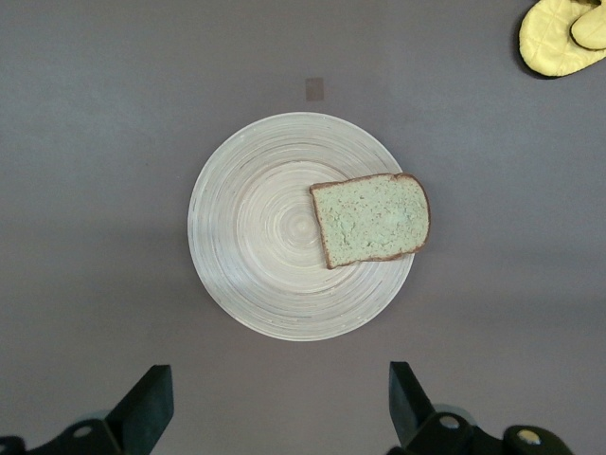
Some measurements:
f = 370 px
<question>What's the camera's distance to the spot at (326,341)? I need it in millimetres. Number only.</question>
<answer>546</answer>
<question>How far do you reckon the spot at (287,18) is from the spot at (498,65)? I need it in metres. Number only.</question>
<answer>0.283</answer>
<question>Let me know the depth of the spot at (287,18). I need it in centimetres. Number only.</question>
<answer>47.2</answer>
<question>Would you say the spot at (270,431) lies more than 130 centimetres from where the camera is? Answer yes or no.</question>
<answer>no</answer>
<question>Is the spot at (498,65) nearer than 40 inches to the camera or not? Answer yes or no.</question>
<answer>yes</answer>
